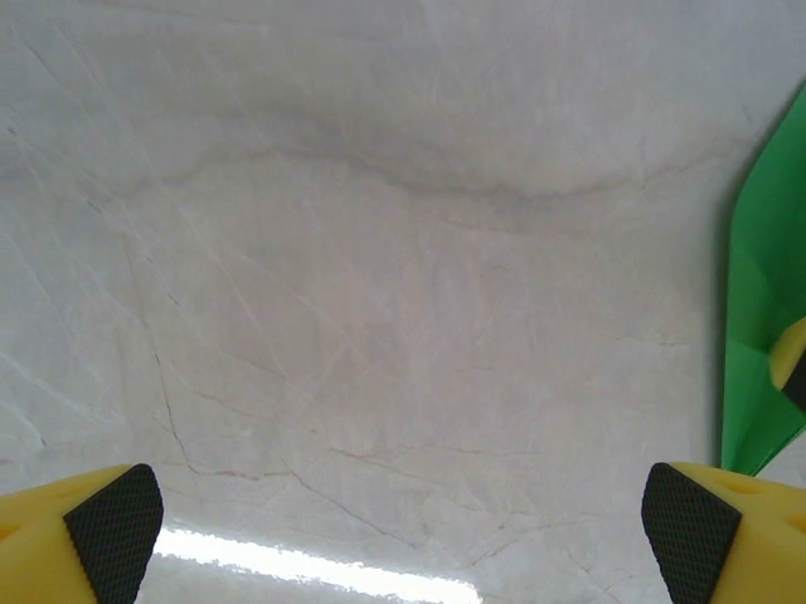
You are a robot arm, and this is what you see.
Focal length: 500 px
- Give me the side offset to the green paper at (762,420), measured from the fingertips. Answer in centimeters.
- 17.1 cm to the right
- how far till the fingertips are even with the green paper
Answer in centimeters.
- approx. 11.4 cm
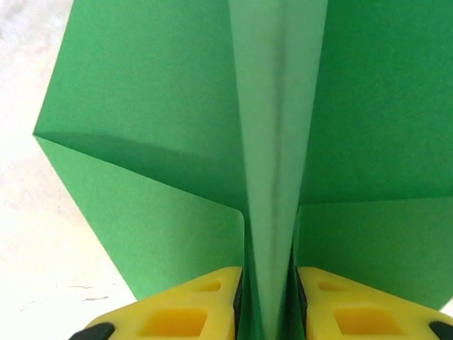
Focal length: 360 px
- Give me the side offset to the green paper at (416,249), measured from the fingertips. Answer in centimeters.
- 3.5 cm to the right
